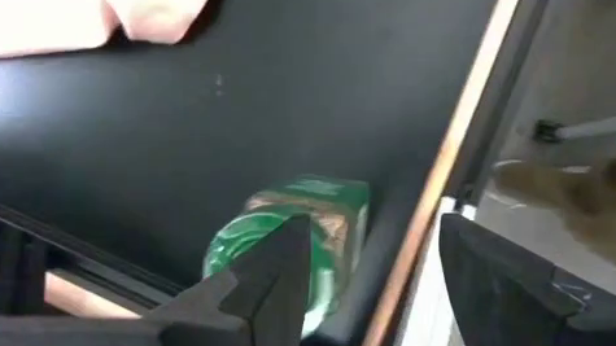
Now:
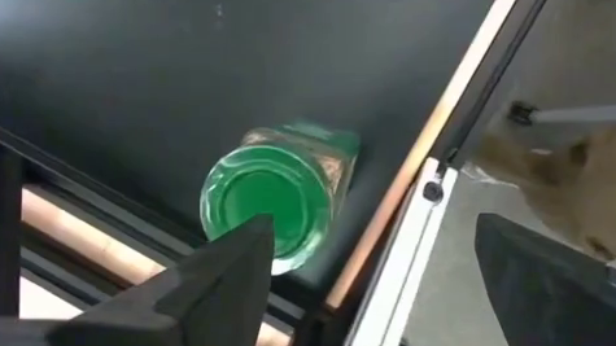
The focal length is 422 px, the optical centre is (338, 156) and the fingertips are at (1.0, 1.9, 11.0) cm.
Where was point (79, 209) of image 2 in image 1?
[102, 288]
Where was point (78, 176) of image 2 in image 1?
[100, 256]
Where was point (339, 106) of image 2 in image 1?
[344, 157]
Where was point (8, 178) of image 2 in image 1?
[32, 265]
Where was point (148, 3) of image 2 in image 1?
[151, 82]
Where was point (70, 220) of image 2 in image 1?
[94, 300]
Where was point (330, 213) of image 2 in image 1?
[340, 270]
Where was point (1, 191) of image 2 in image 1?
[26, 277]
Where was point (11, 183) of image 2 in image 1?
[35, 269]
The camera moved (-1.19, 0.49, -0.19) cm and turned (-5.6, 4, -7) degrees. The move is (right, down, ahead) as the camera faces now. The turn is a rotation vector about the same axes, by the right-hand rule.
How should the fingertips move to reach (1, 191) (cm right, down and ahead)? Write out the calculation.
Match in image 1: (26, 277)
Lens distortion: small
Without the rotation = (26, 277) rotated by (5.6, -4, 7) degrees = (-26, 197)
Parallax in x = -26 - 1 = -27 px
Pixels from centre = -26 - 338 = -364 px
Depth = (focal length * move right - pixels from centre * move ahead) / parallax = (422 * (-1.19) - (-364) * (-0.19)) / (-27) = (-502.18 - 69.16) / (-27) = -571.34 / (-27) = 21.2 cm
Right of the camera ≈ -17.2 cm
Down from the camera ≈ 1.7 cm
From the fingertips = (right, down, depth) - fingertips = (-17.2, 1.7, 21.2) - (1.0, 1.9, 11.0) = (-18.2, -0.2, 10.2) cm
If I closed now, would that point be between the fingertips? no
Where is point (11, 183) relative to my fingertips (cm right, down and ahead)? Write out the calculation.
Match in image 1: (35, 269)
Lens distortion: small
Without the rotation = (35, 269) rotated by (5.6, -4, 7) degrees = (-16, 190)
Parallax in x = -16 - 11 = -27 px
Pixels from centre = -16 - 338 = -354 px
Depth = (focal length * move right - pixels from centre * move ahead) / parallax = (422 * (-1.19) - (-354) * (-0.19)) / (-27) = (-502.18 - 67.26) / (-27) = -569.44 / (-27) = 21.1 cm
Right of the camera ≈ -16.6 cm
Down from the camera ≈ 1.3 cm
From the fingertips = (right, down, depth) - fingertips = (-16.6, 1.3, 21.1) - (1.0, 1.9, 11.0) = (-17.6, -0.6, 10.1) cm
If I closed now, would that point be between the fingertips? no
